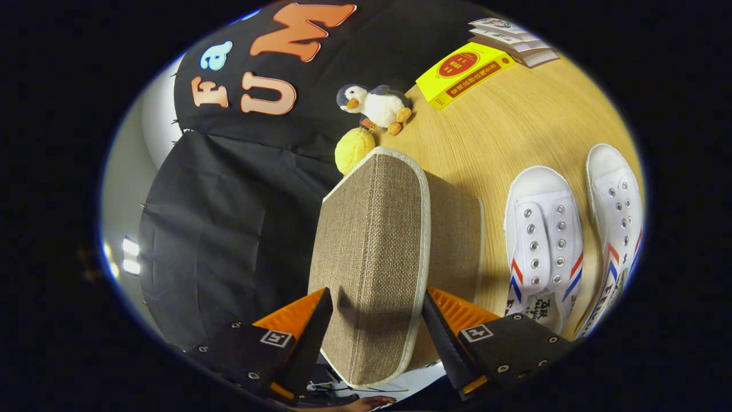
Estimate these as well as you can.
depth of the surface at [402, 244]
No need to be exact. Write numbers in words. Thirteen centimetres.
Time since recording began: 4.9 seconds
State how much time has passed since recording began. 4.9 seconds
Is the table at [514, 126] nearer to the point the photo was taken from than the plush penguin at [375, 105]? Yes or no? Yes.
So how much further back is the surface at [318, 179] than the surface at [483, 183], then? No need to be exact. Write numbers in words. Eighty-nine centimetres.
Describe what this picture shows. A gripper with orange and black jaws is around a brown woven fabric box on a wooden surface, with white sneakers, a plush penguin, a yellow ball, a yellow box or book and colorful letters on black cloth nearby.
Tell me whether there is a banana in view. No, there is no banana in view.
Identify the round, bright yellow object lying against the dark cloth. It is a yellow ball.
